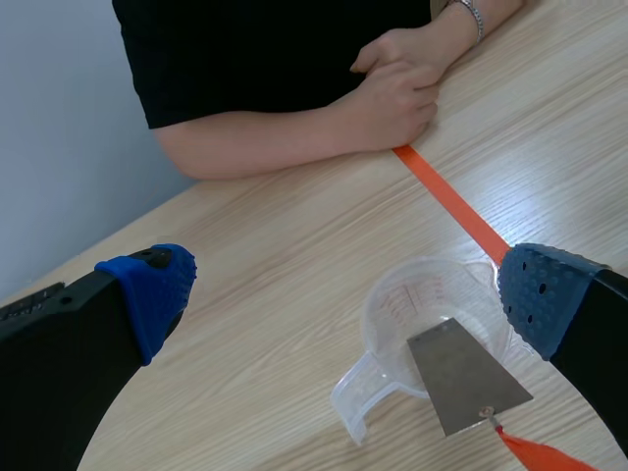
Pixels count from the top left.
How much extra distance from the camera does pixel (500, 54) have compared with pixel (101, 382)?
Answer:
about 40.7 cm
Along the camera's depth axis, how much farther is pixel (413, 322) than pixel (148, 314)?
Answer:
about 23.0 cm
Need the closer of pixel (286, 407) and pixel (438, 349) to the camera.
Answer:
pixel (438, 349)
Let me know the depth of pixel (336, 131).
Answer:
about 45.7 cm
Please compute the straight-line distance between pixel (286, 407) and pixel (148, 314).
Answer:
about 27.5 cm
